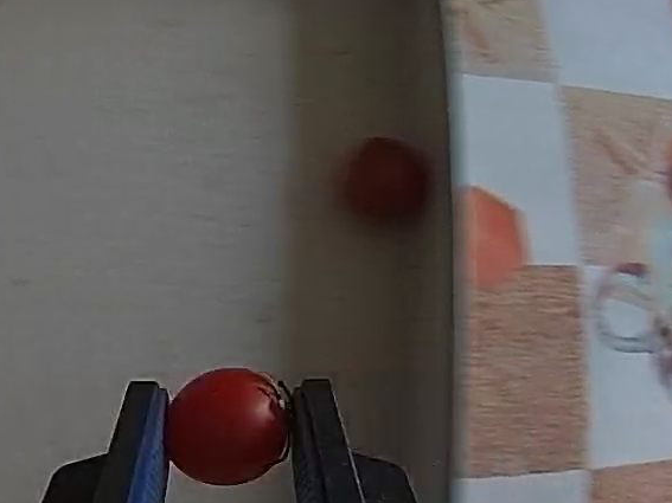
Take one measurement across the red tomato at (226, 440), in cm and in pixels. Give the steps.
Real size: about 1.9 cm
Edge pixels: (226, 368), (226, 484)
Apparent size = 484 - 368 = 116 px
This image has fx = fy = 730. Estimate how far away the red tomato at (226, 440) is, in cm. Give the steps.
Distance = focal length * real size / apparent size = 730 * 1.9 / 116 = 12.0 cm
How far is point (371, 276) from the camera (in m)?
0.204
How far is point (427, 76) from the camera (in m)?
0.204
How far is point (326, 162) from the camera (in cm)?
21.5
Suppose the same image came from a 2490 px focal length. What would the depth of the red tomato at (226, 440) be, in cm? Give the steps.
Distance = focal length * real size / apparent size = 2490 * 1.9 / 116 = 40.8 cm
